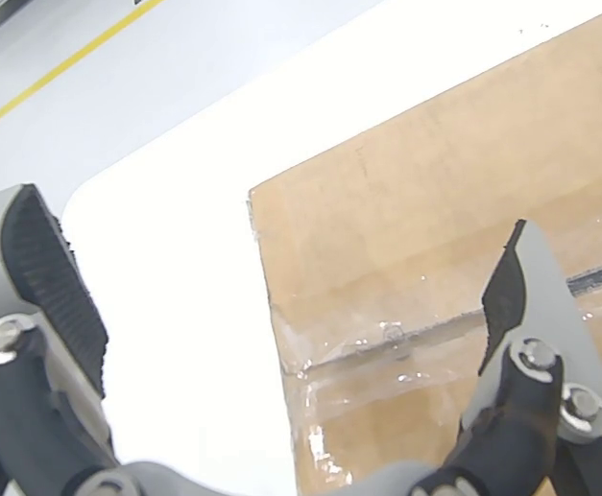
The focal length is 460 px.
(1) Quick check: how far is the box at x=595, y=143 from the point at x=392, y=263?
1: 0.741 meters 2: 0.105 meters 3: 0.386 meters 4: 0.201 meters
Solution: 2
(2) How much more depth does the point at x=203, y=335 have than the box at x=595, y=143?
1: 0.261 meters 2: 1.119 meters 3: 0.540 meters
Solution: 1
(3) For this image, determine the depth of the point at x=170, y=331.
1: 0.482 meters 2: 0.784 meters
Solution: 1
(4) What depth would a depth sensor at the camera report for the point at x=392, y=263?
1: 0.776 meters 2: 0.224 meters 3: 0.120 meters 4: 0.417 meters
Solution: 2
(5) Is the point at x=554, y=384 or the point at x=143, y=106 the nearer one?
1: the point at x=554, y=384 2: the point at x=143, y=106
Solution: 1
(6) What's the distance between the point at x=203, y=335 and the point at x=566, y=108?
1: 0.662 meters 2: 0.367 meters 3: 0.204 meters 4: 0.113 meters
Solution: 2
